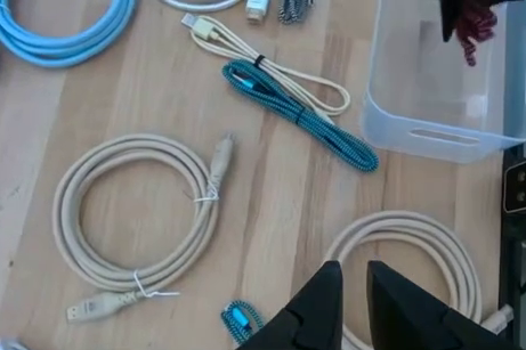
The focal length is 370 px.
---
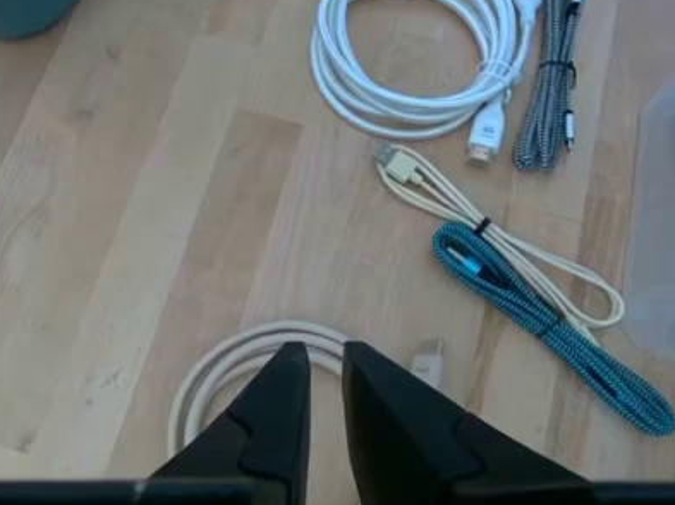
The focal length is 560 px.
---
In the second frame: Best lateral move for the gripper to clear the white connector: left.
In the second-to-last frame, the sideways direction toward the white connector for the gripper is left.
